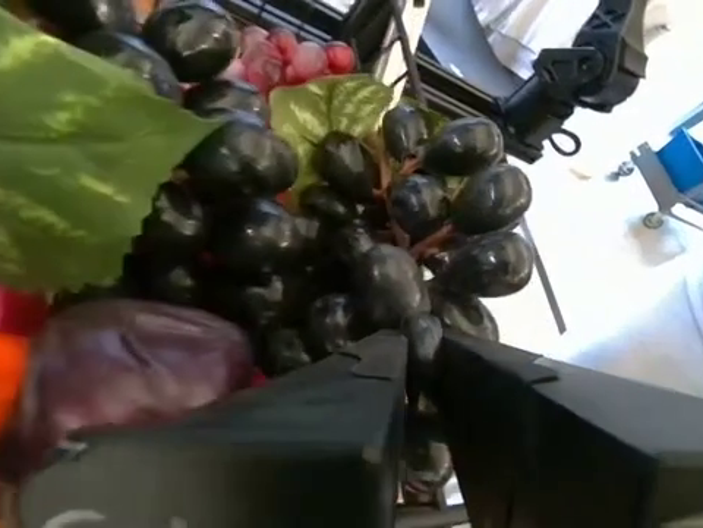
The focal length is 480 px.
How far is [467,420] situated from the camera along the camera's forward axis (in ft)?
0.26

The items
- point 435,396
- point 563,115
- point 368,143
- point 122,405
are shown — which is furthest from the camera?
point 563,115

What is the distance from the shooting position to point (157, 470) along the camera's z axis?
3.6 centimetres

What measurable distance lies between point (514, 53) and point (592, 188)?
4.810 ft

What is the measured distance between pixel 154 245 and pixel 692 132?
3068 millimetres

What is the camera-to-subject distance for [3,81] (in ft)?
0.24

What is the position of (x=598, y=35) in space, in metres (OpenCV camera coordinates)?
(0.248, -0.229, 0.464)

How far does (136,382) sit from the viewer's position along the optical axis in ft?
0.25

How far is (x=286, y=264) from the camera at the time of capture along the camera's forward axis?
0.368 ft

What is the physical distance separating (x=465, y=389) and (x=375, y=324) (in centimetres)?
2.9

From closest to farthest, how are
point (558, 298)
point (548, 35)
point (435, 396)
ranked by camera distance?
point (435, 396), point (548, 35), point (558, 298)

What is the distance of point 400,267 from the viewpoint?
0.350 feet

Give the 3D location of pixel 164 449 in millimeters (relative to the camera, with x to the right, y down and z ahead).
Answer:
(-14, 14, 36)

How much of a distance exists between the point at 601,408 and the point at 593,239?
2.46 meters

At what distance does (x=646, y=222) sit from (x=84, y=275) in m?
3.09

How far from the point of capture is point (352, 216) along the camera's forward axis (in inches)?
5.17

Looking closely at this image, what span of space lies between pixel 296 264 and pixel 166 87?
0.05 meters

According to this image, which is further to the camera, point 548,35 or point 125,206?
point 548,35

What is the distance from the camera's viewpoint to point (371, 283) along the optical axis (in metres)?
0.10

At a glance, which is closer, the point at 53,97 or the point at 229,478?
the point at 229,478

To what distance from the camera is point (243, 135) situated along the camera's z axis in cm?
10.1

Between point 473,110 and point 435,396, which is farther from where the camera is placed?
point 473,110

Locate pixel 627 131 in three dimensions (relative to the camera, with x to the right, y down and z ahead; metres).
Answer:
(1.449, -0.695, 2.408)
